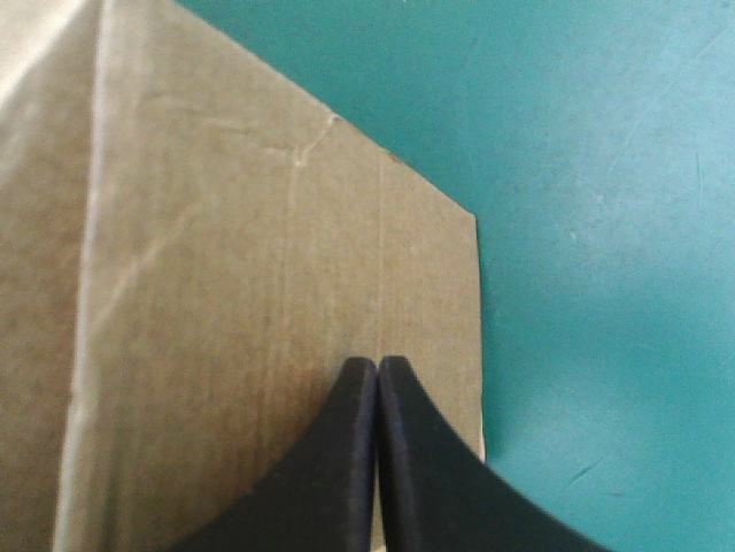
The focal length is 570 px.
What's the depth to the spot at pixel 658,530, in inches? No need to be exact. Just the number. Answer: 8
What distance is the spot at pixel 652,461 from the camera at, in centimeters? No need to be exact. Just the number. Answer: 21
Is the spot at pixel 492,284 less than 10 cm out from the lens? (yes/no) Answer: No
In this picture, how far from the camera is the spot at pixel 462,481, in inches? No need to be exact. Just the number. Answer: 3
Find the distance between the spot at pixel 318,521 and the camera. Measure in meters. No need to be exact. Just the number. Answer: 0.06
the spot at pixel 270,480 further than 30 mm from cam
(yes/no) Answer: Yes
